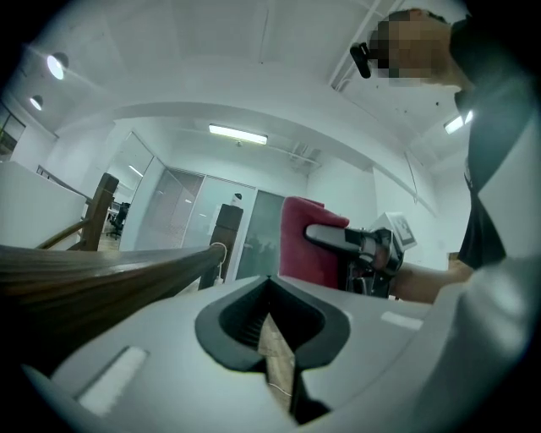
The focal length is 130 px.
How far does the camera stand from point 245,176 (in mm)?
2531

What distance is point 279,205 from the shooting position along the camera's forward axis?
2608 millimetres

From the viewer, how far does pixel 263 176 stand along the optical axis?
8.566ft

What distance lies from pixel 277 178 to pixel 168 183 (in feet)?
7.712

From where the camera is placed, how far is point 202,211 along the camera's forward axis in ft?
7.547

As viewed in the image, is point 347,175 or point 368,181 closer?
point 368,181

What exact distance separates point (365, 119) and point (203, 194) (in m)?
2.869

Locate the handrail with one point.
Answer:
(102, 276)

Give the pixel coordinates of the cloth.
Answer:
(301, 245)

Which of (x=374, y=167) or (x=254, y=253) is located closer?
(x=374, y=167)

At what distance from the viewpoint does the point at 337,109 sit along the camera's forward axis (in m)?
1.067

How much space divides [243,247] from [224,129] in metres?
2.086

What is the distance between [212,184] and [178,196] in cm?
74.7

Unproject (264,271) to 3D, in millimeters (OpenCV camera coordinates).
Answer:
(-73, 1066, 2338)

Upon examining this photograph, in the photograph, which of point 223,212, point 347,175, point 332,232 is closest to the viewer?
point 332,232

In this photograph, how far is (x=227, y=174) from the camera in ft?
8.071

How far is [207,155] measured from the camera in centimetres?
242.2

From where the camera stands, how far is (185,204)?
2.264m

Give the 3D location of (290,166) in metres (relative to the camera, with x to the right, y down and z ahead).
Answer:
(0.512, -1.138, 2.771)
